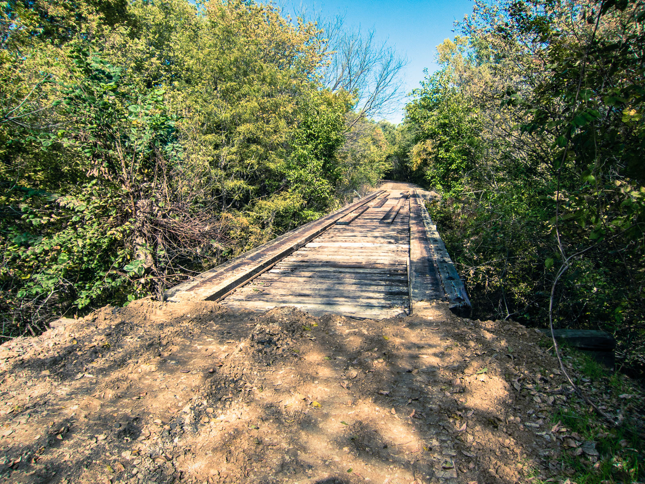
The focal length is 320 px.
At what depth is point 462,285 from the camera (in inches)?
145

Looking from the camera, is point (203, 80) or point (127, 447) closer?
point (127, 447)

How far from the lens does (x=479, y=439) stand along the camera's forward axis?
1.75 m

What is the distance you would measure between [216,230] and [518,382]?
5.20m

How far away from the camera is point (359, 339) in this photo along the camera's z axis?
2795 millimetres

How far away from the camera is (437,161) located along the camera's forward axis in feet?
51.0

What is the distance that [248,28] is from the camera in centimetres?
1908

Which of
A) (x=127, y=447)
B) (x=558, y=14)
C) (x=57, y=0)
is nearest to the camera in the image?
(x=127, y=447)

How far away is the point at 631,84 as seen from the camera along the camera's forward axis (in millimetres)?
2551

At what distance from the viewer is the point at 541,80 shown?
6.74 meters

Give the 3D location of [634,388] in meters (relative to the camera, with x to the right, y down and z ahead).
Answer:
(2.24, 1.05, 2.31)

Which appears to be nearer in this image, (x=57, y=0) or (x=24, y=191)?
(x=24, y=191)

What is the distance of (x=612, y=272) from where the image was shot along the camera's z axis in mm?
3803

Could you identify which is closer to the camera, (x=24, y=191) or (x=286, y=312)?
(x=286, y=312)

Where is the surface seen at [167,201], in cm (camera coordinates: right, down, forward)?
(-240, -63, 500)

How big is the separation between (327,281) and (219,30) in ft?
58.9

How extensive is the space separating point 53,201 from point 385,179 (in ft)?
173

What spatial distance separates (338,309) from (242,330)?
1002mm

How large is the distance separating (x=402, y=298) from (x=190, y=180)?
5.17 m

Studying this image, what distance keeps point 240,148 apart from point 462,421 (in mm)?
15276

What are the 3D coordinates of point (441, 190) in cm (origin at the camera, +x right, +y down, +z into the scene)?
(571, -247, 1552)

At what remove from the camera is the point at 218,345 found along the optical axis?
8.89ft

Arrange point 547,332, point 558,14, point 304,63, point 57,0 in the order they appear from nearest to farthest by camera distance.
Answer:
point 547,332
point 558,14
point 57,0
point 304,63
